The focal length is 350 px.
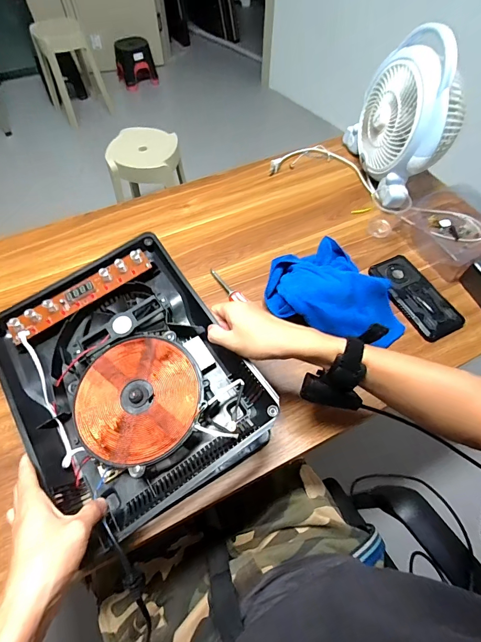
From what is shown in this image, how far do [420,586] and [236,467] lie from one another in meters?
0.24

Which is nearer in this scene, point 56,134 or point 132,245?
point 132,245

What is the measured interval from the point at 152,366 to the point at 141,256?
0.17 m

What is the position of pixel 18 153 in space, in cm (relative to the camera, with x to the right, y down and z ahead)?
(-137.2, -103.2, 214.2)

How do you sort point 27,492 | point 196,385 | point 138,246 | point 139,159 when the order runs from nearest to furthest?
point 27,492, point 196,385, point 138,246, point 139,159

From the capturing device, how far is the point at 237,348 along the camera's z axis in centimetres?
40.8

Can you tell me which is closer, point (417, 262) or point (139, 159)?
point (417, 262)

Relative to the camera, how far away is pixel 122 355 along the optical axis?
44.8cm

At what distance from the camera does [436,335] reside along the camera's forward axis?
0.56 m

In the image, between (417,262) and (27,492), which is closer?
(27,492)

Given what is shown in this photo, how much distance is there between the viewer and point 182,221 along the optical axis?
2.313 feet

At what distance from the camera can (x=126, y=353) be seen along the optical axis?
450 millimetres

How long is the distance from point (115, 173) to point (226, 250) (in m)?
0.87

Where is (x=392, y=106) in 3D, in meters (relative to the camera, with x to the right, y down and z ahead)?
(0.291, -0.411, 0.667)

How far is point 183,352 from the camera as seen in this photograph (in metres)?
0.44

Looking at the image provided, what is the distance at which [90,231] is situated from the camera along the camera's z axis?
2.350 feet

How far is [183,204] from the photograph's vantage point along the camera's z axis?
73.5 cm

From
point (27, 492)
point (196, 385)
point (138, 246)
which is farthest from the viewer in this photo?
point (138, 246)

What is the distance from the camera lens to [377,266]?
0.64 m

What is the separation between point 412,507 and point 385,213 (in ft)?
1.72

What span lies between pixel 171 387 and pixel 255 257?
33.1 centimetres

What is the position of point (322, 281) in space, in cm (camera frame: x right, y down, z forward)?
(12.8, -6.1, 54.4)

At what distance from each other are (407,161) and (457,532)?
2.074 feet
